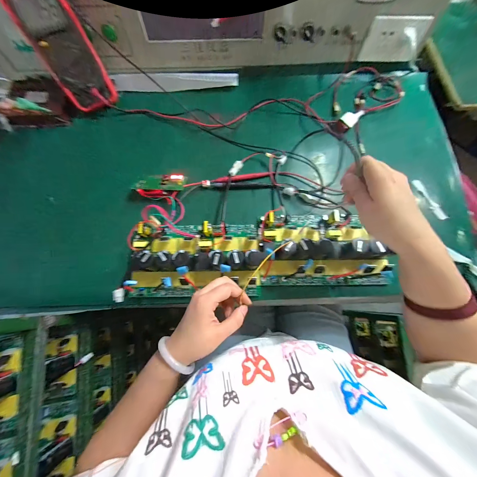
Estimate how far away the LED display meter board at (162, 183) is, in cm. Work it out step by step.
Edges: (134, 183), (185, 183)
Real size ≈ 10.5 cm
Size in the image = 185 - 134 = 51 px
Focal length ≈ 210 px
Distance = focal length * real size / size in the image = 210 * 10.5 / 51 = 43.2 cm
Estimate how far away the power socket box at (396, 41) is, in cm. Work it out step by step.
Edges: (357, 60), (434, 17)
Real size ≈ 18.7 cm
Size in the image = sqrt((434 - 357)^2 + (60 - 17)^2) = 88 px
Distance = focal length * real size / size in the image = 210 * 18.7 / 88 = 44.6 cm
